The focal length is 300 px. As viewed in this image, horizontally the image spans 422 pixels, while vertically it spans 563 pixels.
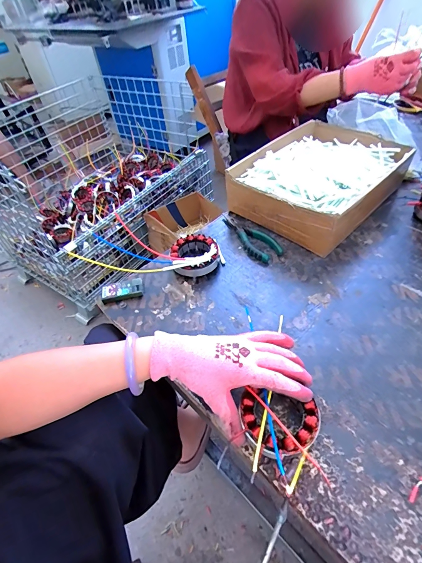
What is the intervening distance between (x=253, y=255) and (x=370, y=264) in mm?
200

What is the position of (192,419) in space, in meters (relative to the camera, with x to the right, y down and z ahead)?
(-0.040, 0.299, 0.659)

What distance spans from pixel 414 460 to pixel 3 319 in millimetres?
1474

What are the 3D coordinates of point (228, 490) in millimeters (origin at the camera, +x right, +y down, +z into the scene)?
(46, 539, 785)

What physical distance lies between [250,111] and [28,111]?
4.756 ft

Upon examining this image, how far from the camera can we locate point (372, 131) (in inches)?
26.44

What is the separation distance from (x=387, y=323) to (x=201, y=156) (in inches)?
43.11

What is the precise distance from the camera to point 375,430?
346 mm

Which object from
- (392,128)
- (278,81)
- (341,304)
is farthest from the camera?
(278,81)

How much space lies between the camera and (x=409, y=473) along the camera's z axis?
1.032ft

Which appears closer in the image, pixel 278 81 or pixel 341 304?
pixel 341 304

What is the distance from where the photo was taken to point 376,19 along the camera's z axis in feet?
4.96

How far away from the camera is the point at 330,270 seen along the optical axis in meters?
0.52

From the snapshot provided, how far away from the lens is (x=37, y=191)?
1478 millimetres

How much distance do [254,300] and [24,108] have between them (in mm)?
1893

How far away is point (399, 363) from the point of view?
0.40m

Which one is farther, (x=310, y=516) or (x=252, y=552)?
(x=252, y=552)

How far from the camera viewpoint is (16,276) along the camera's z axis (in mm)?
1437

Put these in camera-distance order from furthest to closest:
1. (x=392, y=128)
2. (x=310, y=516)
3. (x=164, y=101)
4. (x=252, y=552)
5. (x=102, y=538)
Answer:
1. (x=164, y=101)
2. (x=252, y=552)
3. (x=392, y=128)
4. (x=102, y=538)
5. (x=310, y=516)

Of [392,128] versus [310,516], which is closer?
[310,516]

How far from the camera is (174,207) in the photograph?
1205 millimetres

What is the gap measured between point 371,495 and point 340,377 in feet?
0.41

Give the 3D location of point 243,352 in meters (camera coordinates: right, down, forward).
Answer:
(0.036, 0.079, 0.338)
